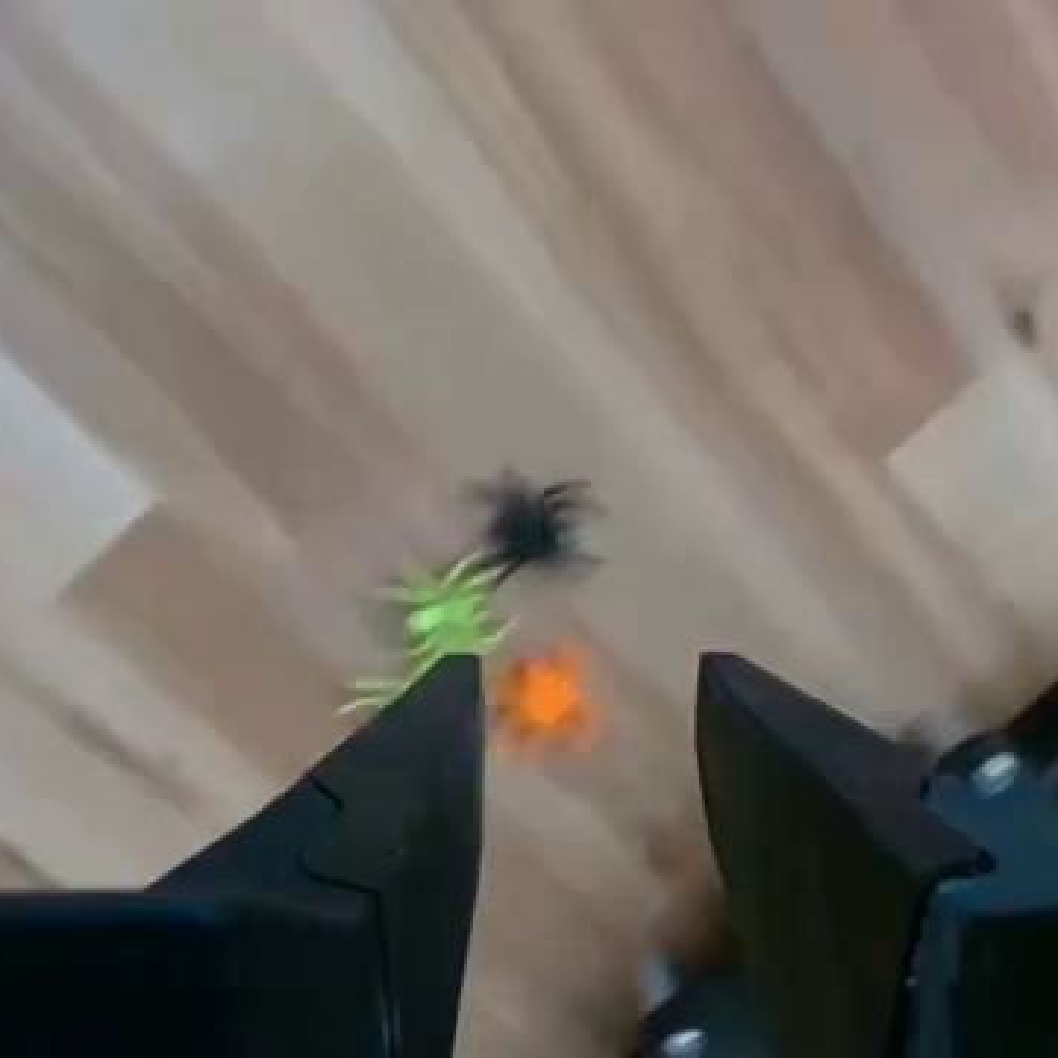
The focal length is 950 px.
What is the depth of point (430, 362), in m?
0.214
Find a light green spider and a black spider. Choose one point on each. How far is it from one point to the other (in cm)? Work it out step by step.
Light green spider: pixel (442, 601), depth ~ 22.9 cm
Black spider: pixel (539, 515), depth ~ 22.7 cm
Offset across the image ~ 3.1 cm
Depth offset = 22.9 - 22.7 = 0.2 cm
Straight-line distance = sqrt(offset across the image**2 + depth offset**2) = sqrt(3.1**2 + 0.2**2) = 3.1 cm
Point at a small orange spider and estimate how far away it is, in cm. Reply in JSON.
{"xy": [545, 709], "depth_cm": 24.1}
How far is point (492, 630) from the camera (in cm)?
23.3
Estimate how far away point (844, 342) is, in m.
0.229
